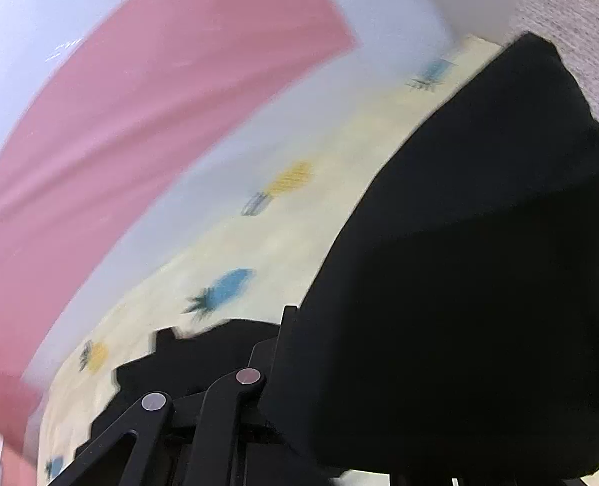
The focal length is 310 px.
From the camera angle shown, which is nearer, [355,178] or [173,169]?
[355,178]

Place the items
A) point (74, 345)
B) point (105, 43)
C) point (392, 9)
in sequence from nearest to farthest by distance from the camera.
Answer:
point (105, 43) < point (392, 9) < point (74, 345)

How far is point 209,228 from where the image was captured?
31.26 inches

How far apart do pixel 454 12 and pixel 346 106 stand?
1.603 ft

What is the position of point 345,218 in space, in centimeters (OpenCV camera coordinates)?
(8.0, -4.3, 53.3)

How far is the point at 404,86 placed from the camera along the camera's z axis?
2.358 ft

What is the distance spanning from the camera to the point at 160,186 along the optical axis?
2.382 ft

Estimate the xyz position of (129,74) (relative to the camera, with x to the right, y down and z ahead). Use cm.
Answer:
(-41.7, -40.3, 58.0)

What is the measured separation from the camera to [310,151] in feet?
2.491

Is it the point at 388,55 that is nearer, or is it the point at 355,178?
the point at 355,178

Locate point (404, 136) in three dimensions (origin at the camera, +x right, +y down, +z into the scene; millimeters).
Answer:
(217, -221, 585)

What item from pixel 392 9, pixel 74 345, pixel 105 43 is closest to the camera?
pixel 105 43

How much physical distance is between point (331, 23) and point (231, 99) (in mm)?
334

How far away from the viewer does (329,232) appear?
21.01 inches

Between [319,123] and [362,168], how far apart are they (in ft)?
0.805

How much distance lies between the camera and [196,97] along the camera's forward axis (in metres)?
0.657

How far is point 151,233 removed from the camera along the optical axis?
0.772 metres

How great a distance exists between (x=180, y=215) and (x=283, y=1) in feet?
2.043

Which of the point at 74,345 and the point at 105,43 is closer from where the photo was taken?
the point at 105,43

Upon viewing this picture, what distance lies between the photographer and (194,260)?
0.730 meters

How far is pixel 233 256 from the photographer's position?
644 millimetres

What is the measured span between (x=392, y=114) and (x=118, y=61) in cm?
68.3

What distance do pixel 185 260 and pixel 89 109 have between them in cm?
47.4
